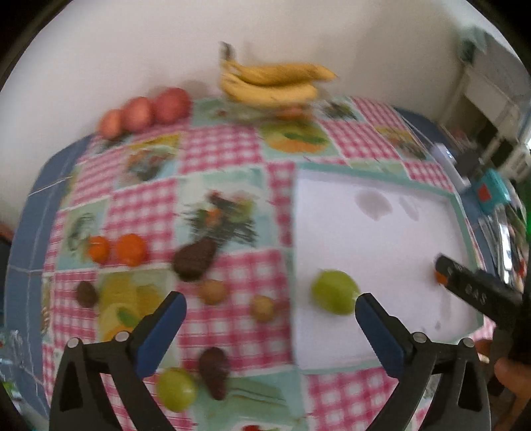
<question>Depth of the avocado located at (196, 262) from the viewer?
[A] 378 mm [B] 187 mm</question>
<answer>[B] 187 mm</answer>
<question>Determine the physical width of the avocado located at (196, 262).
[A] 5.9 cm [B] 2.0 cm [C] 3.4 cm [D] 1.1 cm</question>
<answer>[C] 3.4 cm</answer>
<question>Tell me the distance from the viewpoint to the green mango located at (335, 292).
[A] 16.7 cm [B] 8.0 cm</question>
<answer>[A] 16.7 cm</answer>
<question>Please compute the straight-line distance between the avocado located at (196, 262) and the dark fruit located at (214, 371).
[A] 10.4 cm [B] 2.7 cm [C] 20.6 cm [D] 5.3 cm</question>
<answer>[A] 10.4 cm</answer>
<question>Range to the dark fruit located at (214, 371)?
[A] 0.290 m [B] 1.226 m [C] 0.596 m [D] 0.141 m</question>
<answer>[D] 0.141 m</answer>
